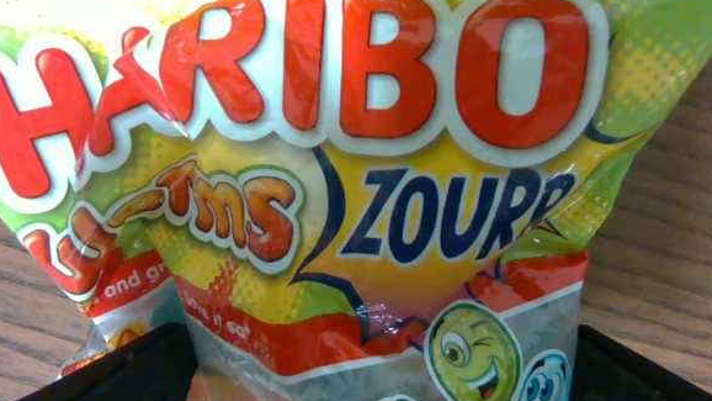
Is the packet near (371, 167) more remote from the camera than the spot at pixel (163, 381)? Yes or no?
no

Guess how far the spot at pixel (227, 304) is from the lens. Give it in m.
Depth: 0.074 metres.

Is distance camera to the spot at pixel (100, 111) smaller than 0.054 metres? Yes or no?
no

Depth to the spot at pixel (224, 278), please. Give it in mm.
Roughly 73 millimetres from the viewpoint.

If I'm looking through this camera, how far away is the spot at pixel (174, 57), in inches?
About 2.5 inches from the camera.

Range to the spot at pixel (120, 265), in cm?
Around 8.0 centimetres.

